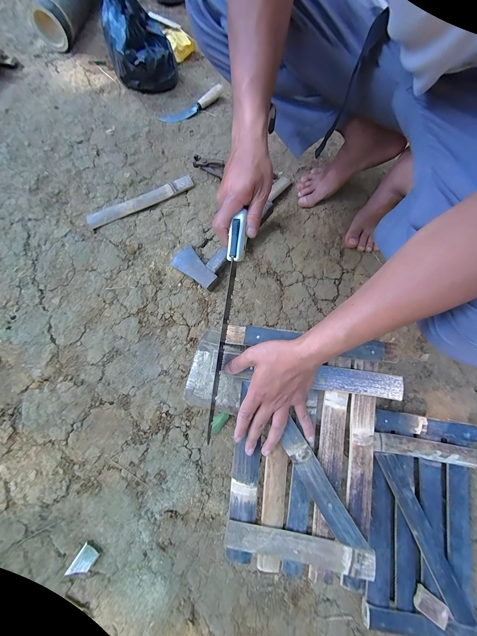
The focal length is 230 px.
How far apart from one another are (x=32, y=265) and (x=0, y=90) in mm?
586

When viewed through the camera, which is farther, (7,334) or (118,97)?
(118,97)

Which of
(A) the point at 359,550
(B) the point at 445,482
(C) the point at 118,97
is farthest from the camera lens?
(C) the point at 118,97

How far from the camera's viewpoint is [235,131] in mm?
319

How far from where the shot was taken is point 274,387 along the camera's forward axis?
0.307 m

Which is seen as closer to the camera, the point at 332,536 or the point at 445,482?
the point at 332,536

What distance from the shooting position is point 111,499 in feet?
1.415

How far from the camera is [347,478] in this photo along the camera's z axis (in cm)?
33.6

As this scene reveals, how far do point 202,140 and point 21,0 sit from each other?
894 mm

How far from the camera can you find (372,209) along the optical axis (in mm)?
512

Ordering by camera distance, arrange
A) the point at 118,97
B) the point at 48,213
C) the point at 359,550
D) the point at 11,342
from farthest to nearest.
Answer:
the point at 118,97 > the point at 48,213 > the point at 11,342 > the point at 359,550

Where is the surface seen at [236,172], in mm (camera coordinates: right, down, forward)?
(-3, -203, 316)

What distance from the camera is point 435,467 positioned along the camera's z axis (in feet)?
1.424

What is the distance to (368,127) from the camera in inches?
17.66

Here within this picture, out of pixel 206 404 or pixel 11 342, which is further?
pixel 11 342

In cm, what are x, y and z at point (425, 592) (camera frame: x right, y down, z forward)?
(32.1, 47.1, 38.9)

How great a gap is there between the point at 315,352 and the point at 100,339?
453 millimetres

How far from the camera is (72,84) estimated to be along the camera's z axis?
0.663 metres

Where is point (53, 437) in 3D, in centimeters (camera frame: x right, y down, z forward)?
(-36.9, 23.8, 45.1)

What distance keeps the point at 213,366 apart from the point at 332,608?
49.4cm

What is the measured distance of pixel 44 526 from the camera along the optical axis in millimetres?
429

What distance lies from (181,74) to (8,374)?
958mm

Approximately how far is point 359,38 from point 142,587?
972 mm
